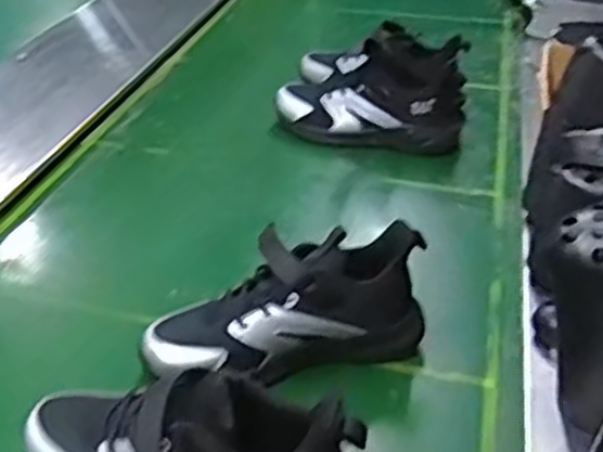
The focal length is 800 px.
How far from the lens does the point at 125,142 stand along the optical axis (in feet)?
3.56

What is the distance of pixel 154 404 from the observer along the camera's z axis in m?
0.52

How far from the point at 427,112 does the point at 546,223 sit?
13.14 inches

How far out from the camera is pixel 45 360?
71.9 cm

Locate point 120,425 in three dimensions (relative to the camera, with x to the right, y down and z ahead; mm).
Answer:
(-126, 140, 549)

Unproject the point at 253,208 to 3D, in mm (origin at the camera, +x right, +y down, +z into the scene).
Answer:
(-55, -20, 908)

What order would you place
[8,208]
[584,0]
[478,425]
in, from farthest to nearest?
[584,0] > [8,208] > [478,425]

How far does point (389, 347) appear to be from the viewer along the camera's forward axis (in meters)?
0.71

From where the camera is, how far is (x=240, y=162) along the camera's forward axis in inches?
39.91

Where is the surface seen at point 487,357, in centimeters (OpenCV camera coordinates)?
(16.4, 11.7, 72.3)

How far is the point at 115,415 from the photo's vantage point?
1.820 feet

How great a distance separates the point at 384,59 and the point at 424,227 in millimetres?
262

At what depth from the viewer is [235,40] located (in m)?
1.79

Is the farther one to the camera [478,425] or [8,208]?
[8,208]

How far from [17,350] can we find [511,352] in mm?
448

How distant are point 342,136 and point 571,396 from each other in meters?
0.54

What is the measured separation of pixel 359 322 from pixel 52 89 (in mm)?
666

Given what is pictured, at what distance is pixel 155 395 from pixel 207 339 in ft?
0.44

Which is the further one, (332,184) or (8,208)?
(332,184)

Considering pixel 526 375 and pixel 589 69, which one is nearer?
pixel 526 375

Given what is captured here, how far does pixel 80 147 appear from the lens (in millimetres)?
1053

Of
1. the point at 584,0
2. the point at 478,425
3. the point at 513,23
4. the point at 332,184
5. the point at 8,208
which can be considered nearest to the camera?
the point at 478,425

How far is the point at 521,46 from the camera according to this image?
1.30 meters
